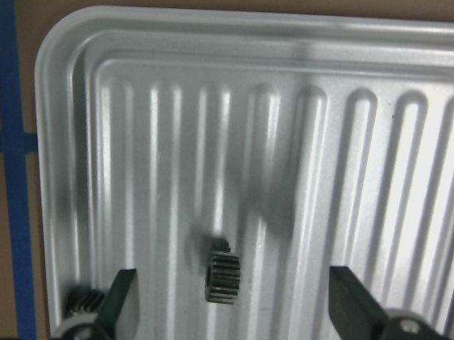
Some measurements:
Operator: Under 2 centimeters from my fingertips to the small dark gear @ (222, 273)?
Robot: yes
